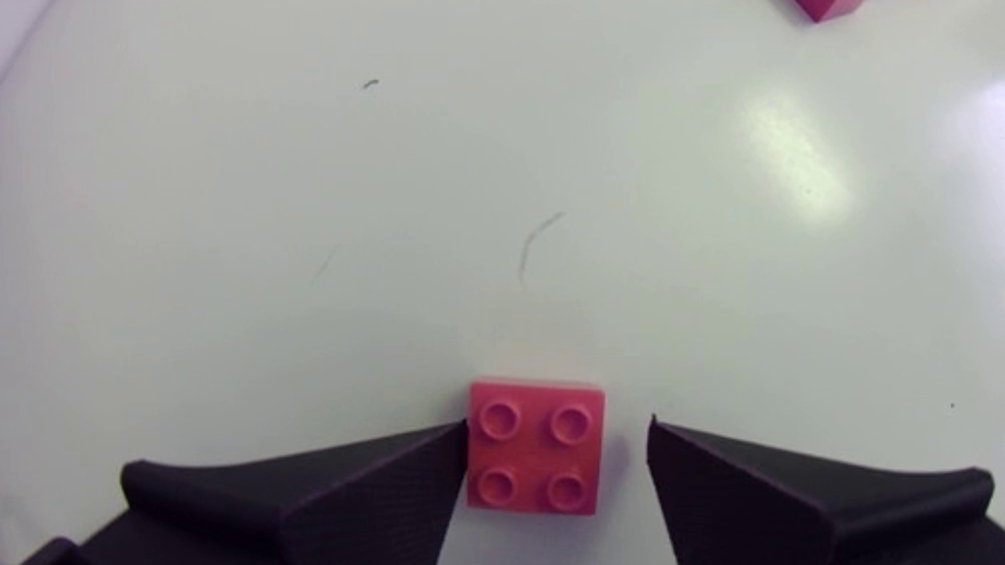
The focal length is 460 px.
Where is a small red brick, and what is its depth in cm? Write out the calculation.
Location: (538, 448)
Endpoints: (467, 443), (601, 451)
Apparent span = sqrt((601 - 467)**2 + (451 - 443)**2) = 134 px
Real span ~ 3.3 cm
Depth = focal length * real span / apparent span = 460 * 3.3 / 134 = 11.3 cm
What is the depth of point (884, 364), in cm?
12.2
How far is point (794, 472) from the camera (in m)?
0.070
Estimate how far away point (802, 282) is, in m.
0.124
